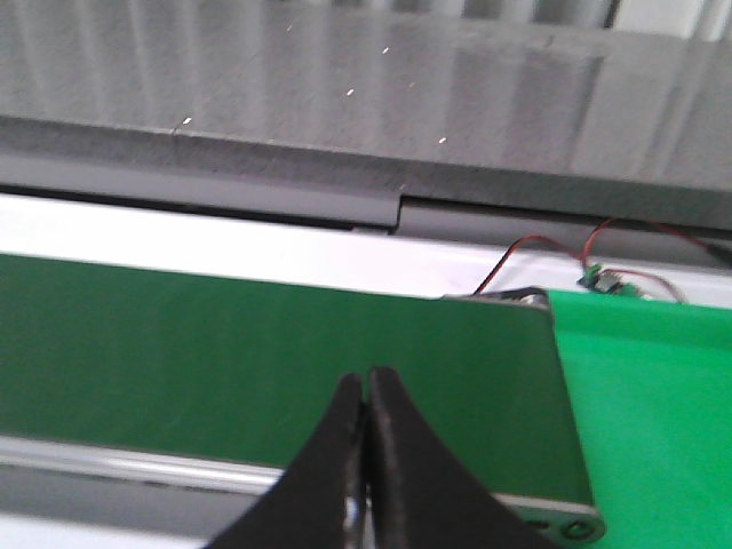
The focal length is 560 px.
[request] Distance, the spot at pixel <241, 121> to the spot at pixel <492, 524>? (in millimeters) Digits only.
[reply] 553
[request] Please estimate how far the spot at pixel <479, 143> lies from the spot at pixel <725, 367>. (in millimeters) Digits only.
[reply] 287
[request] How far do you reckon the spot at pixel <128, 230> is from the spot at pixel <110, 85>? (in millimeters) Digits only.
[reply] 195
[request] Camera-to-spot at pixel <479, 143> range? (in millimeters) Digits only.
[reply] 562
[request] From this vantage point, how far off is the spot at pixel <492, 524>? (in millimeters) Digits only.
[reply] 64
